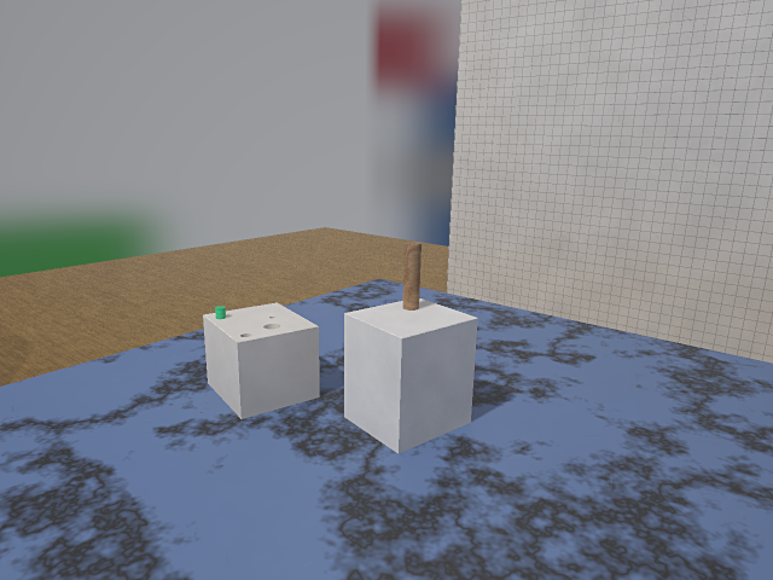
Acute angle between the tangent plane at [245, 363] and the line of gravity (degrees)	0
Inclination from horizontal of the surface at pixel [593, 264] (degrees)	90
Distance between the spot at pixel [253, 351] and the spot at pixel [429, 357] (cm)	12.4
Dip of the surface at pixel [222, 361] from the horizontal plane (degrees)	90
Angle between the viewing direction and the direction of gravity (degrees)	75
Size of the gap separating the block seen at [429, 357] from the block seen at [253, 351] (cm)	3.7
